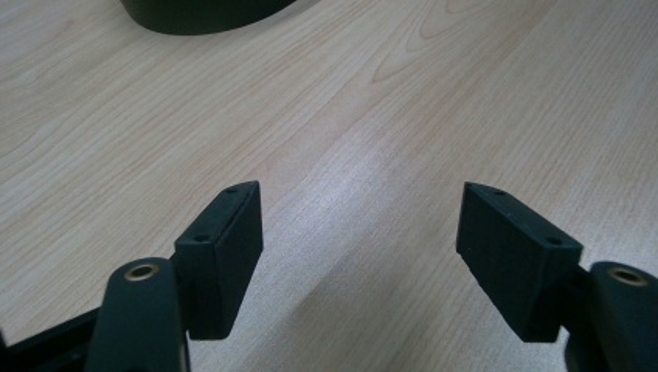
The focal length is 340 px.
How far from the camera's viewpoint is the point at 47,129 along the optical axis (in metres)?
0.184

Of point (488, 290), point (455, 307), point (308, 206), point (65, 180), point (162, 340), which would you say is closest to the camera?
point (162, 340)

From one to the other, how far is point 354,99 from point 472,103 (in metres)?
0.058

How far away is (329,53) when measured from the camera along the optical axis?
0.197m

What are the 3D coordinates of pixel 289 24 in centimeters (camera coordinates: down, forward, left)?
(-10.5, 21.7, 2.6)

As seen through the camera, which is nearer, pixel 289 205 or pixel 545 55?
pixel 289 205

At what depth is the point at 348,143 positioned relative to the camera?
16.0 cm

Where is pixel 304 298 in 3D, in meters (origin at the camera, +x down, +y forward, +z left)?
(0.041, 0.123, 0.009)

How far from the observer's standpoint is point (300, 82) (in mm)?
186

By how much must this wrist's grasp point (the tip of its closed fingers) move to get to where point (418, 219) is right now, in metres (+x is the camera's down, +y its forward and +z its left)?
(0.006, 0.022, -0.026)

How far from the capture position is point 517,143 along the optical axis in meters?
0.151

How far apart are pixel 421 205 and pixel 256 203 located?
0.240 ft

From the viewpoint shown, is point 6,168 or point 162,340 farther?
point 6,168

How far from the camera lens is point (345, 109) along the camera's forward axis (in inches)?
6.77

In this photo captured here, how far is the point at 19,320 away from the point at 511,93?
234 millimetres

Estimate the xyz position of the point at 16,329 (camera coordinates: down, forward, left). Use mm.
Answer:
(54, 127, 118)

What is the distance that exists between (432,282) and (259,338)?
0.210 ft

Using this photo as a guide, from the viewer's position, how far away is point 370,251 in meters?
0.130

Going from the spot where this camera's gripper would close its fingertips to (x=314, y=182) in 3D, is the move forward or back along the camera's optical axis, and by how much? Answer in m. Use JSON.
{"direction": "forward", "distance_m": 0.036}

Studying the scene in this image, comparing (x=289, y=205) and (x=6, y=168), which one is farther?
(x=6, y=168)

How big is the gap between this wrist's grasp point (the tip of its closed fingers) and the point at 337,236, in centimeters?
2.6

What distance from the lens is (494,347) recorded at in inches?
4.27

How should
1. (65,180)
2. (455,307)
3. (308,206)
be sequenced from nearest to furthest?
(455,307), (308,206), (65,180)

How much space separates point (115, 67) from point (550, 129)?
0.246 m

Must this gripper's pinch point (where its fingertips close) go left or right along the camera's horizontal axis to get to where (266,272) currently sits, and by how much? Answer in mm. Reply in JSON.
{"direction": "left", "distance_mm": 34}

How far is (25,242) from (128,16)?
176 mm

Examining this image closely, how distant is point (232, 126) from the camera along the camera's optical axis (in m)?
0.173
